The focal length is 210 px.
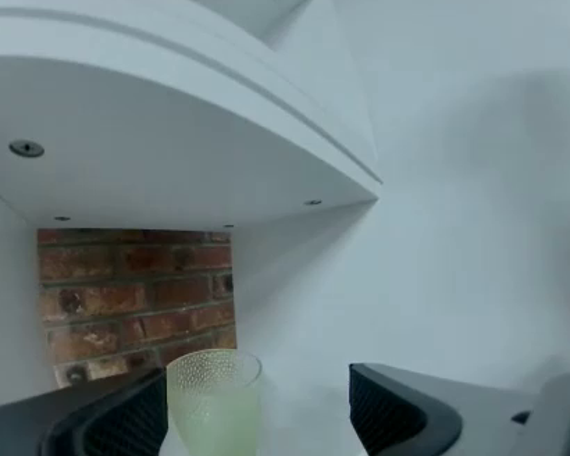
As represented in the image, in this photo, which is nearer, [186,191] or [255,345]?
[186,191]

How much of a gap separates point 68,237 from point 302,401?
38.9 centimetres

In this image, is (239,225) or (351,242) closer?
(351,242)

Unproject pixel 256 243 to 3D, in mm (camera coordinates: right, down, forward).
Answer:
(-38, 21, 280)

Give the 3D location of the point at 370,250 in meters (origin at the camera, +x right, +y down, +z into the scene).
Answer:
(0.076, 0.019, 0.183)

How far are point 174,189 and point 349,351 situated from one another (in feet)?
0.680

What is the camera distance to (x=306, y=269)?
0.737 ft

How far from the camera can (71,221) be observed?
143 millimetres

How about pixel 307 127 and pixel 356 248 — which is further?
pixel 356 248

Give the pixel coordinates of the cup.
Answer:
(213, 412)

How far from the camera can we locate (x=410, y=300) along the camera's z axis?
6.25 inches

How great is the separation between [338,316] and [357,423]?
0.141 meters

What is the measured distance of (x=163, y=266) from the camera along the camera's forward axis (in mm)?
311

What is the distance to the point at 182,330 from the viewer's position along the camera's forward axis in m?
0.313

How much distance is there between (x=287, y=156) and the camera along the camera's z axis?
105mm

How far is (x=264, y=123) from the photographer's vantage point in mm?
79

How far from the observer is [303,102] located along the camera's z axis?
99 millimetres

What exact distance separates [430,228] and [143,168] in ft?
0.662
